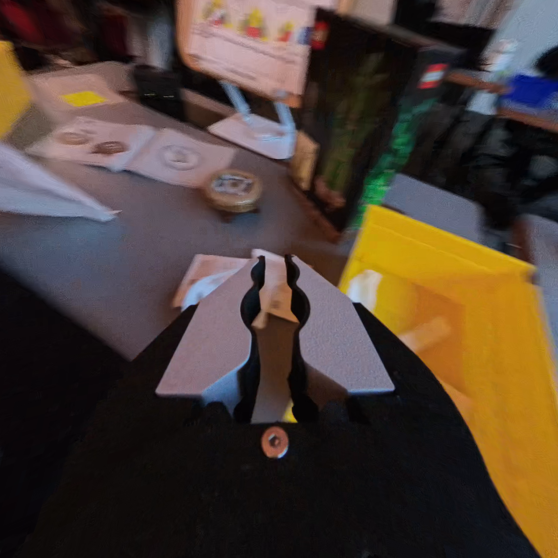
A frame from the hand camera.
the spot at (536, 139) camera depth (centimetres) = 121.9
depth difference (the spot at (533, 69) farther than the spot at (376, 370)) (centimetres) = 137.2
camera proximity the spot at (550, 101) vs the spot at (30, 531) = spot at (30, 531)
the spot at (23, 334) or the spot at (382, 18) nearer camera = spot at (23, 334)
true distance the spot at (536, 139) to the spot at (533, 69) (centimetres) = 64.7
